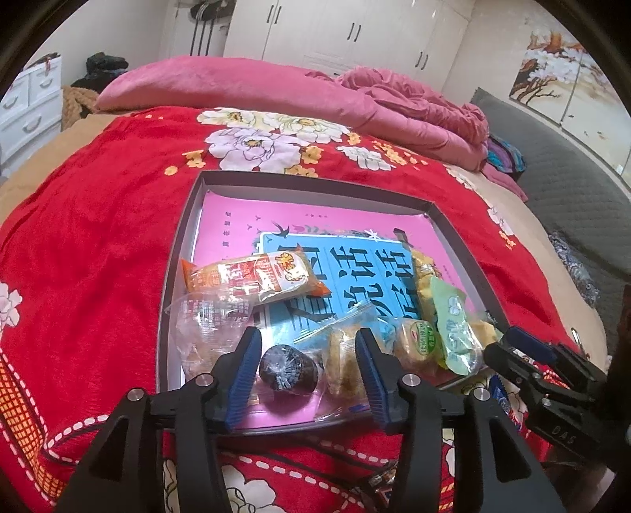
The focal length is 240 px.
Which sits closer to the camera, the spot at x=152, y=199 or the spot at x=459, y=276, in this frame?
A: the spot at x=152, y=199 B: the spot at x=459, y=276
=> A: the spot at x=152, y=199
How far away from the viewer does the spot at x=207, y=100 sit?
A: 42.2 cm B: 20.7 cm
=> A: 42.2 cm
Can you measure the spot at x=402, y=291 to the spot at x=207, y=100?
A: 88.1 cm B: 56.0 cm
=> B: 56.0 cm
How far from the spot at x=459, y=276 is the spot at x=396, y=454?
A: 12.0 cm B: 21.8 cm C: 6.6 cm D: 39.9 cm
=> B: 21.8 cm
